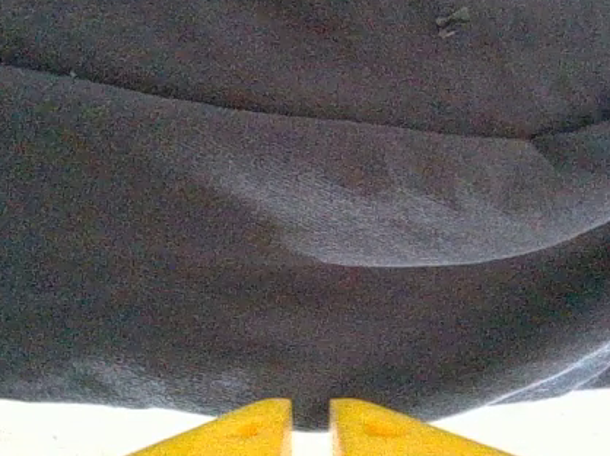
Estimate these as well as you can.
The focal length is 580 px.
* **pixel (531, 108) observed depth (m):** 0.194
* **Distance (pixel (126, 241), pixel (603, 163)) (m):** 0.160
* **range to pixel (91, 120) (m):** 0.146
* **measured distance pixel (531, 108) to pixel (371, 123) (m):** 0.061
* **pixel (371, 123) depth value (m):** 0.174
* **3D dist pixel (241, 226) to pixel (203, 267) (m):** 0.017
